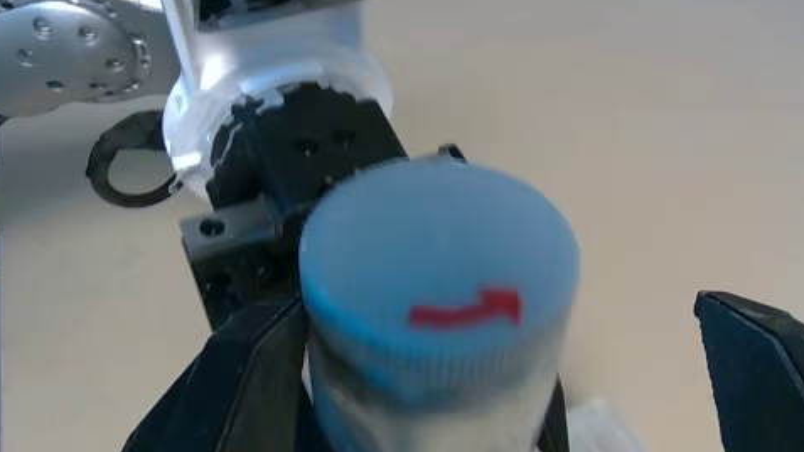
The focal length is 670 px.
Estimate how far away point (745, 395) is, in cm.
10.5
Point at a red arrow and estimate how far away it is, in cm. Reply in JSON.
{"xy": [494, 302], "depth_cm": 11.5}
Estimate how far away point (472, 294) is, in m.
0.116
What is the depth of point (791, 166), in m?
0.401
